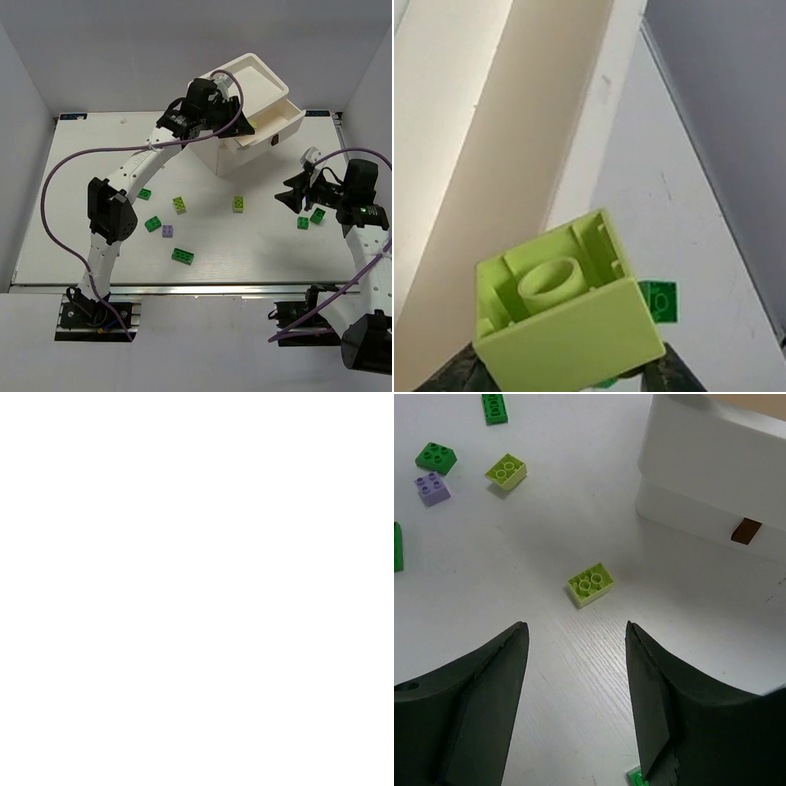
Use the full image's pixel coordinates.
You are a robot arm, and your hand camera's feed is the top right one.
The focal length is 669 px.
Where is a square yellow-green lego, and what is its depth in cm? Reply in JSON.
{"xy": [567, 313], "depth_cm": 12.6}
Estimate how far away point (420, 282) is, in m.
0.244
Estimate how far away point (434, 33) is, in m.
0.253
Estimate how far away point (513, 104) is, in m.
0.246
